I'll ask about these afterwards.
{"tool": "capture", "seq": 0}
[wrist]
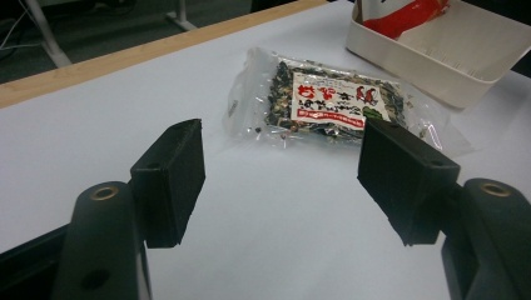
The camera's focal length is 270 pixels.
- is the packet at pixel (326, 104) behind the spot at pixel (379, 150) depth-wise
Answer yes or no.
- Yes
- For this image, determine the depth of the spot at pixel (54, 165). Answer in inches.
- That's 9.6 inches.
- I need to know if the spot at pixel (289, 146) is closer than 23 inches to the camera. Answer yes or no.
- Yes
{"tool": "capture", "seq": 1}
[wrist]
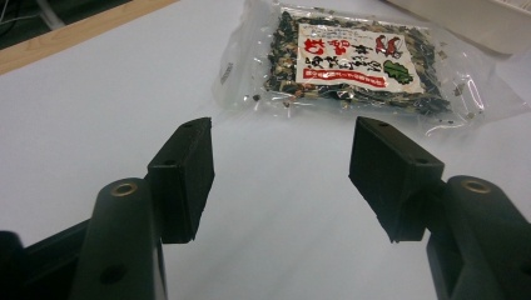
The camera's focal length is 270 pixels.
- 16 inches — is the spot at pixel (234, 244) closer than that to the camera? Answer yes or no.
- Yes
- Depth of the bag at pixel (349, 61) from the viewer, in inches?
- Roughly 10.6 inches.
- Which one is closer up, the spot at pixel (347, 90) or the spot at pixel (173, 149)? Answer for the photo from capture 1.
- The spot at pixel (173, 149), by the look of it.
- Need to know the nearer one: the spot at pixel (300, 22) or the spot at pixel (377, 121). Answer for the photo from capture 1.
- The spot at pixel (377, 121) is closer.
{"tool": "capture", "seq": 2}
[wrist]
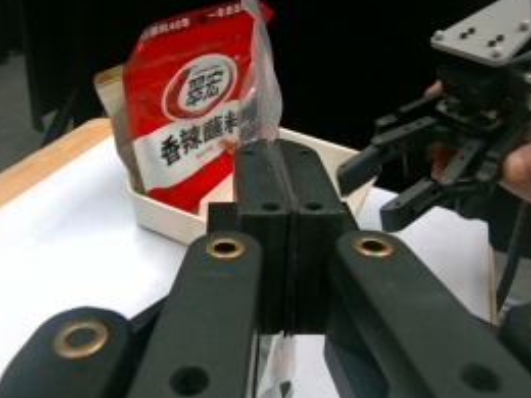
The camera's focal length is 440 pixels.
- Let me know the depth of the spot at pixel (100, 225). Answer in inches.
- About 18.4 inches.
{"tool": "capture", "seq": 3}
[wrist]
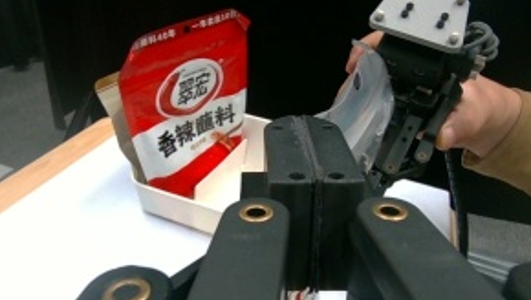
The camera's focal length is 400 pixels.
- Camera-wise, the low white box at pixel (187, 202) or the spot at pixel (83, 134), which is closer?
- I'd say the low white box at pixel (187, 202).
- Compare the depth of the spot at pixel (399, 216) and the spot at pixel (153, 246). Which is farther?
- My answer is the spot at pixel (153, 246).
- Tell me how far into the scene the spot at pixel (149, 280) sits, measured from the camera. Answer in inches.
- About 2.4 inches.
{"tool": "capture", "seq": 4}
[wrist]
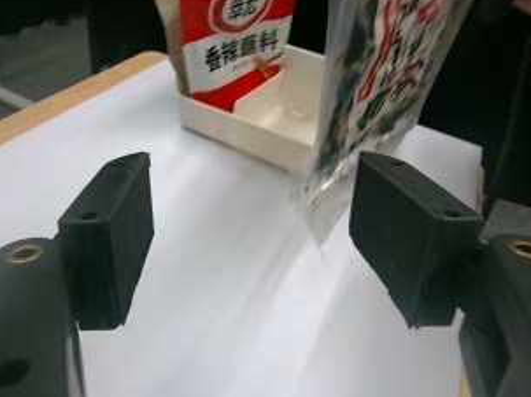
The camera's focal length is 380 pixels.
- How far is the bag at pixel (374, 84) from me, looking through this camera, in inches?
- It's 9.5 inches away.
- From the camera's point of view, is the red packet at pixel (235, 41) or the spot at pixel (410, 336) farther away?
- The red packet at pixel (235, 41) is farther.
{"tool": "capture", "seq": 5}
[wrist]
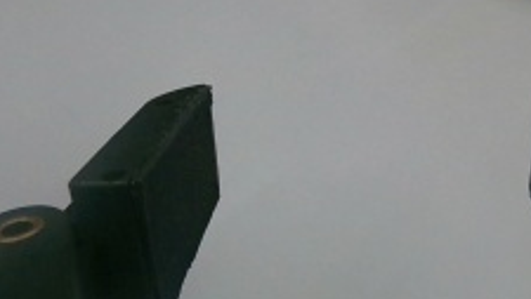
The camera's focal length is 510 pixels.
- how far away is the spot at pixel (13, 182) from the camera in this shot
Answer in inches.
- The camera is 9.9 inches from the spot at pixel (13, 182).
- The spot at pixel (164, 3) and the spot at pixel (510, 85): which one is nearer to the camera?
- Should be the spot at pixel (510, 85).
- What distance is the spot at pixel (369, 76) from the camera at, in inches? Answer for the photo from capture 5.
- About 12.4 inches from the camera.
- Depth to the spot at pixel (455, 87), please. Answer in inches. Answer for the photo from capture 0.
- Its depth is about 14.3 inches.
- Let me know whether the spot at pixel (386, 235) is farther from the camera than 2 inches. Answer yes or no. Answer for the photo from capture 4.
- Yes
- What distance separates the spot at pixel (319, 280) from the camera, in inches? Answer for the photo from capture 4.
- Somewhere near 13.6 inches.
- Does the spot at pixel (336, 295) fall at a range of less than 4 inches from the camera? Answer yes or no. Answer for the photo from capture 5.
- No
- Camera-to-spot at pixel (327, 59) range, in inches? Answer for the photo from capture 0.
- The spot at pixel (327, 59) sits about 17.1 inches away.
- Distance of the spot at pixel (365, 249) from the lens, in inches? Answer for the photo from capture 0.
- Looks like 9.0 inches.
